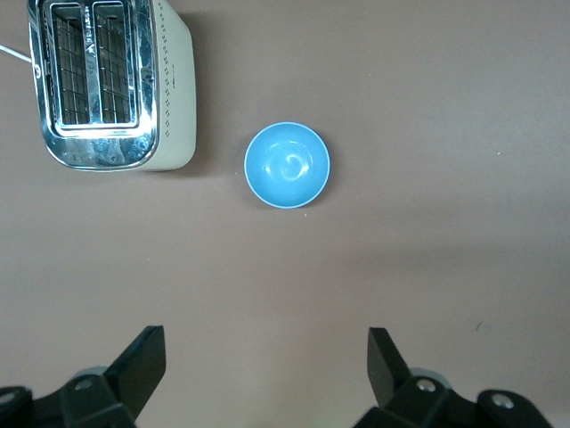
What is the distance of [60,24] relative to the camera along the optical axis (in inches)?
16.95

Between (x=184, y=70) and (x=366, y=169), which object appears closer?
(x=184, y=70)

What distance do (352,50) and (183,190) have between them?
0.370m

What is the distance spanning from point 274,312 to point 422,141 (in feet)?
1.295

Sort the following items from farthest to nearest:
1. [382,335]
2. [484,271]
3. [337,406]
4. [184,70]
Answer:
[337,406], [484,271], [184,70], [382,335]

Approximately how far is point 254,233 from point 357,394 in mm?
359

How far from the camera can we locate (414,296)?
61.4 cm

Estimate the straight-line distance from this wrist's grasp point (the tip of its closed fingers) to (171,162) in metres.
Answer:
0.413

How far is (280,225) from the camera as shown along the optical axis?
0.609m

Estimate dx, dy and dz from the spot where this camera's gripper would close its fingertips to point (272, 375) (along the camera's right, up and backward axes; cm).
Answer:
(-1.7, -23.4, -48.0)

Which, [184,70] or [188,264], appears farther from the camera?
[188,264]

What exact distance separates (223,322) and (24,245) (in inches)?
15.54

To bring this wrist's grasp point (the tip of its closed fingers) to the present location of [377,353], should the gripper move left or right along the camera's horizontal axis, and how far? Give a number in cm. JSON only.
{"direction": "right", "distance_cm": 4.5}

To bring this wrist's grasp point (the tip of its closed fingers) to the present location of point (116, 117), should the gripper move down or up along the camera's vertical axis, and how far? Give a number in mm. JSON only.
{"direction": "up", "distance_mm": 194}

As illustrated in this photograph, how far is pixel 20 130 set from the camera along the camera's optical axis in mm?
604

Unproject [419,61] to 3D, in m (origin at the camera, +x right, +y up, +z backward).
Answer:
(0.216, 0.257, -0.563)

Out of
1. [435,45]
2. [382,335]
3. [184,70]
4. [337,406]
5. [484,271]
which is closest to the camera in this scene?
[382,335]

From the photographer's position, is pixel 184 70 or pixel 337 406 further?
pixel 337 406

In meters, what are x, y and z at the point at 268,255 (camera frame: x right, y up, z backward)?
(-0.034, -0.067, -0.616)

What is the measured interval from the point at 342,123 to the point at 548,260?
16.96 inches

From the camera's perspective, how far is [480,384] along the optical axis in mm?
630

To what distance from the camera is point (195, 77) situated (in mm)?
582

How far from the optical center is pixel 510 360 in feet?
2.040

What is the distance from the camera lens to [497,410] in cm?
9.2

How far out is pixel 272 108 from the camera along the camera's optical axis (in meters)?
0.585

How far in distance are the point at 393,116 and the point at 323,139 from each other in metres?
0.122

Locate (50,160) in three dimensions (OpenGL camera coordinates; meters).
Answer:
(-0.423, 0.103, -0.609)
